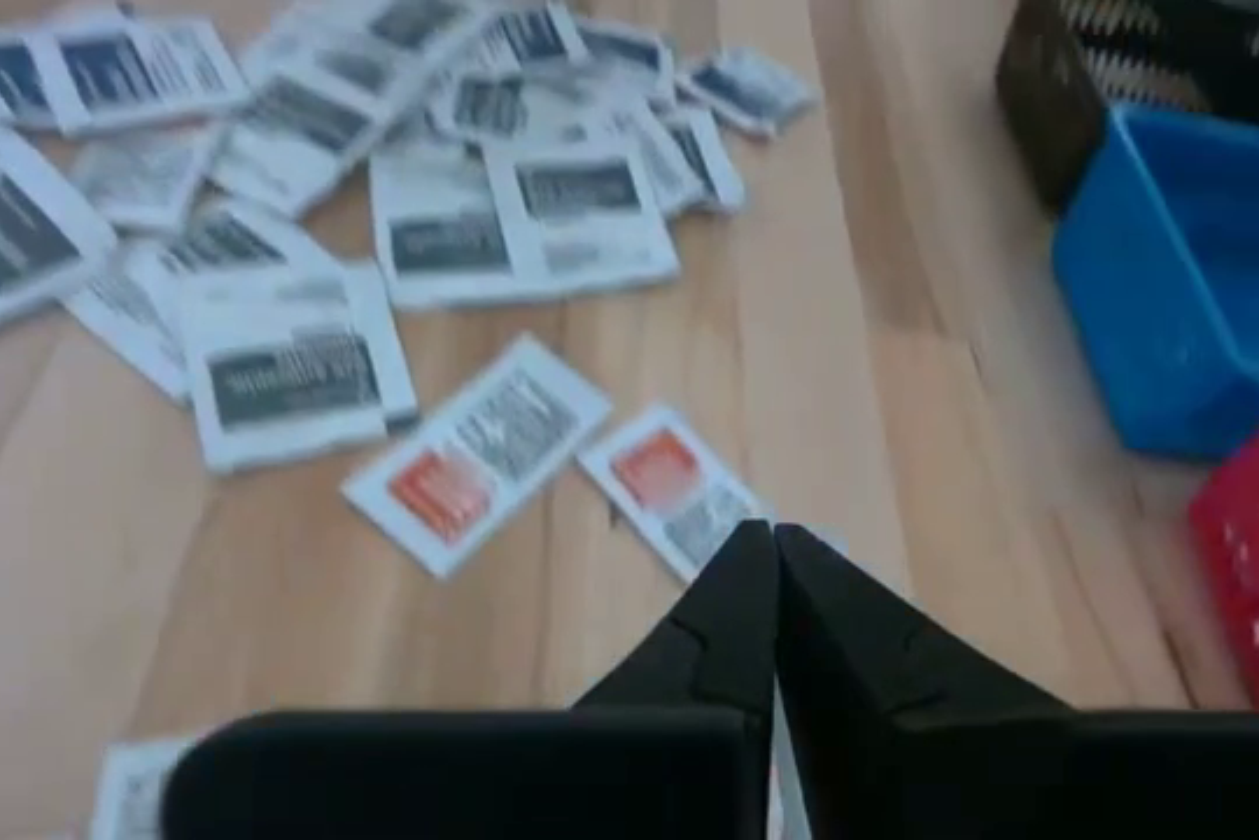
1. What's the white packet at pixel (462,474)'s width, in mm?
34 millimetres
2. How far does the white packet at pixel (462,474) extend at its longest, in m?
0.065 metres
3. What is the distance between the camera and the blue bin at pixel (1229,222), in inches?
11.7 inches
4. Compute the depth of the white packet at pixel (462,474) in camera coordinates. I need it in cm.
19.0 centimetres
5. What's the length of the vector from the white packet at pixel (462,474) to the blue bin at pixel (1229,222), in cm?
30.2 centimetres
